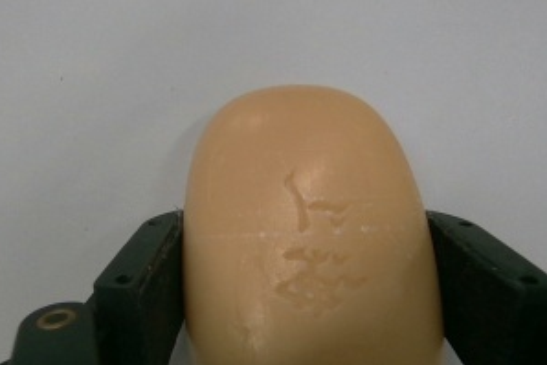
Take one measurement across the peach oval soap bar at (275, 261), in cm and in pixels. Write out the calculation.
Actual size ≈ 5.2 cm
Edges: (186, 261), (434, 261)
Size in the image = 434 - 186 = 248 px
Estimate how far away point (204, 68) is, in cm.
12.9
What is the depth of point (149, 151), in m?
0.12
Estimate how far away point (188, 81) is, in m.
0.13
